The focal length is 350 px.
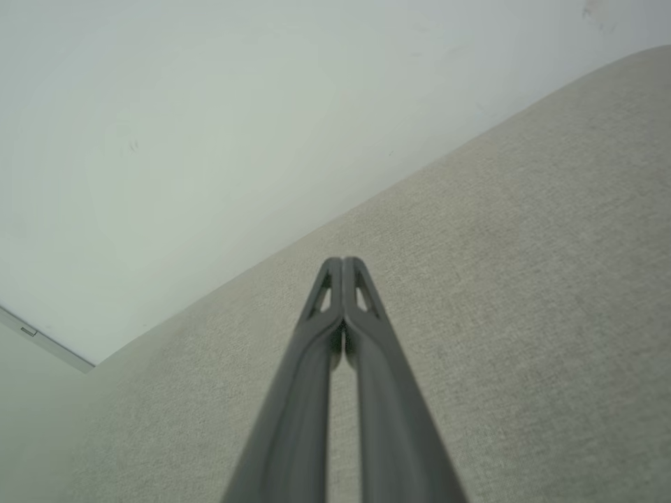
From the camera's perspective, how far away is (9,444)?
2.490 ft

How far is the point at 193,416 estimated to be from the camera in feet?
1.027

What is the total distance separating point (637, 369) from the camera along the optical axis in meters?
0.151

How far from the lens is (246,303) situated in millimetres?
422

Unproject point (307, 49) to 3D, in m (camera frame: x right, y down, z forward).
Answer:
(-0.045, -0.318, 0.529)

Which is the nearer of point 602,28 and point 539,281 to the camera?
point 539,281

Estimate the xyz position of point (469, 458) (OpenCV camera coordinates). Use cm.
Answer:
(6.6, 10.2, 16.5)

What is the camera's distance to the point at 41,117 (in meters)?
0.597

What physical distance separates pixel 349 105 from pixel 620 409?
1.781ft

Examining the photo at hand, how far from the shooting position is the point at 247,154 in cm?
62.4

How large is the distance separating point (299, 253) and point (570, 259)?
0.313 metres

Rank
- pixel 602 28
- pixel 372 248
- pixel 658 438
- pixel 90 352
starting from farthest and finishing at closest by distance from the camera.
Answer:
pixel 90 352 → pixel 602 28 → pixel 372 248 → pixel 658 438

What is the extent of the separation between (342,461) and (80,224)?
2.560 feet

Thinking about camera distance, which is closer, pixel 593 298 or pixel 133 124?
pixel 593 298

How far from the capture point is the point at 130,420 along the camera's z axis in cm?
37.6

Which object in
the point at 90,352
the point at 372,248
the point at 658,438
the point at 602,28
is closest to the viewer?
the point at 658,438

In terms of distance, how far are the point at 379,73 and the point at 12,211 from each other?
80.7 centimetres

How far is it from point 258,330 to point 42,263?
0.745 m

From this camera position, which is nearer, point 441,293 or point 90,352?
point 441,293

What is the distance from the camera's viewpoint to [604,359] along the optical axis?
0.161 m

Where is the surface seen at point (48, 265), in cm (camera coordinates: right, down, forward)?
(-67.4, 3.2, 78.3)

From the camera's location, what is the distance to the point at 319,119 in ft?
1.922

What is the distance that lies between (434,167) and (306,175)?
0.281m
